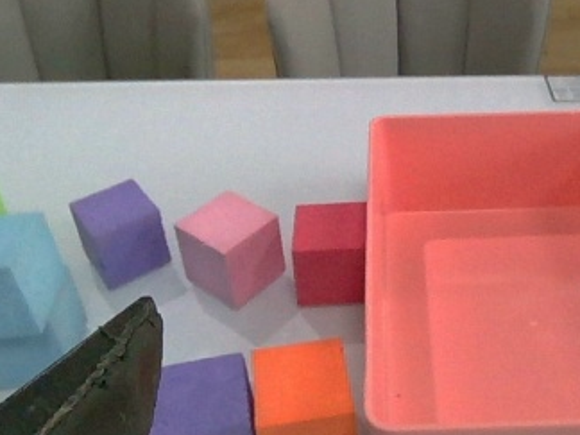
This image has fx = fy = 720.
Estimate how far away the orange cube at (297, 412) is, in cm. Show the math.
Real size ≈ 5.9 cm
Opposite edges: (254, 419), (353, 405)
Size in pixels = √((353 − 254)² + (419 − 405)²) = 100 px
Distance = focal length × real size / size in pixels = 720 × 5.9 / 100 = 42.5 cm
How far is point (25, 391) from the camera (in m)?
0.08
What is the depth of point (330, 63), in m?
1.09
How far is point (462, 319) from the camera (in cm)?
56.9
